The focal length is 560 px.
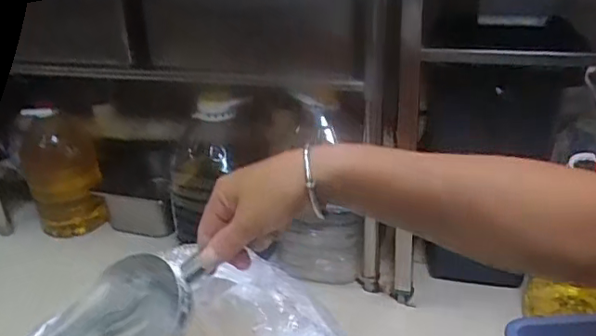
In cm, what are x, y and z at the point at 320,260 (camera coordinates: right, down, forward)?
(5.5, 22.3, 133.9)

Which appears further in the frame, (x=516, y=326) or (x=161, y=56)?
(x=161, y=56)

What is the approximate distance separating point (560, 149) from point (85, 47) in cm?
109.3

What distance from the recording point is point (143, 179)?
5.591 ft

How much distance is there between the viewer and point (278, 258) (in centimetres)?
136.7

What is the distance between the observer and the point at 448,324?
4.214 ft

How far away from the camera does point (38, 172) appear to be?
151.7 cm

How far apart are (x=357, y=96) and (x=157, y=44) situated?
0.470 m

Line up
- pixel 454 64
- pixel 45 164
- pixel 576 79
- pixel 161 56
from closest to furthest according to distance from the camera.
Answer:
pixel 454 64 → pixel 576 79 → pixel 161 56 → pixel 45 164

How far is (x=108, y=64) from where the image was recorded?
1311mm

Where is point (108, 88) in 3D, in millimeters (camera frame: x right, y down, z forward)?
(-525, -220, 1537)

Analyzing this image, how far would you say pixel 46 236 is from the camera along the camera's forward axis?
1.582 m

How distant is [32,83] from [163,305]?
4.345 feet

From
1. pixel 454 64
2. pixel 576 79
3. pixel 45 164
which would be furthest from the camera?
pixel 45 164

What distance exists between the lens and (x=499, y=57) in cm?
100.2

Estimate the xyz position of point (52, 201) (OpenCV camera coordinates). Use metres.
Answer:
(-0.690, 0.095, 1.561)

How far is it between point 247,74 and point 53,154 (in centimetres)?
61.3

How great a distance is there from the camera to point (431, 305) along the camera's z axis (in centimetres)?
128.2

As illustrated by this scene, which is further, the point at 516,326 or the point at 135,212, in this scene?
the point at 135,212

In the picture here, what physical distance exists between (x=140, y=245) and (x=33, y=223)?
1.100ft

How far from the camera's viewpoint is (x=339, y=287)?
135.2 cm

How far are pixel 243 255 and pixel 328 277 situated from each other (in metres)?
0.942
